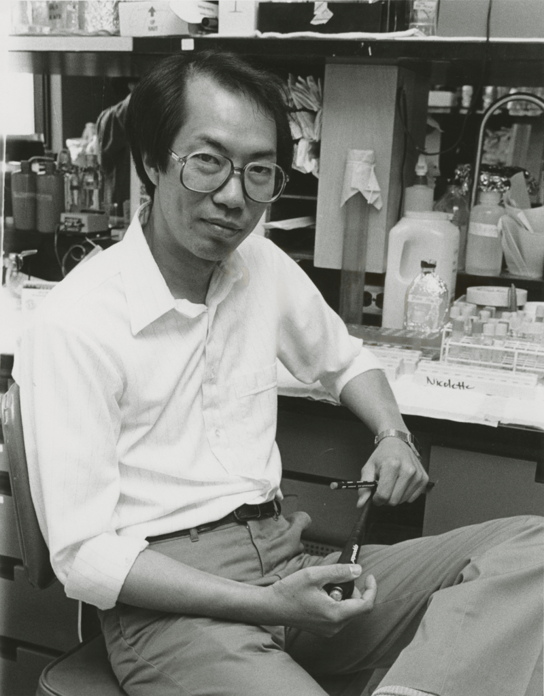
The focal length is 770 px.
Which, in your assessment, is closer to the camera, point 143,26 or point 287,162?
point 287,162

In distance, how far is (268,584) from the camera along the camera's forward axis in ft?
4.29

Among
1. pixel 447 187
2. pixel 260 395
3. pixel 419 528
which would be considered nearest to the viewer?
pixel 260 395

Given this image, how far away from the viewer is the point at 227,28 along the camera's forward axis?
6.68 feet

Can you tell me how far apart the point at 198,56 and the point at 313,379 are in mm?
706

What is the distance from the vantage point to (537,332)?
6.34ft

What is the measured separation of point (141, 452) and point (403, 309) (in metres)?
1.16

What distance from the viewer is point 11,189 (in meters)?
2.69

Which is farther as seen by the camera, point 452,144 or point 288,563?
point 452,144

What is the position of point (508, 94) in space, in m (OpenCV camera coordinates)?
(0.76, -0.81, 2.44)

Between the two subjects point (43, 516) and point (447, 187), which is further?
point (447, 187)

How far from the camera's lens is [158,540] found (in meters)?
1.26

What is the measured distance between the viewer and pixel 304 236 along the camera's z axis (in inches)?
97.2

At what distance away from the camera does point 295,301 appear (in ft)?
5.27

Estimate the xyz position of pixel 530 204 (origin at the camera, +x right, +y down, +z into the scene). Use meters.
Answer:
(0.82, -0.45, 2.42)

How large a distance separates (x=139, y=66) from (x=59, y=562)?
1605 mm

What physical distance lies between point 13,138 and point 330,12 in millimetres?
1308

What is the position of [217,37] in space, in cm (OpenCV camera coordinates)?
(-15, -83, 203)

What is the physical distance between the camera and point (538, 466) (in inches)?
61.1

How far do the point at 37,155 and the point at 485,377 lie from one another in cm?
179

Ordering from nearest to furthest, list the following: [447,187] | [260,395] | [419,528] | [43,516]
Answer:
[43,516], [260,395], [419,528], [447,187]

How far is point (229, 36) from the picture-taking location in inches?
79.5

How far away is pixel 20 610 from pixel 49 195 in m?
1.40
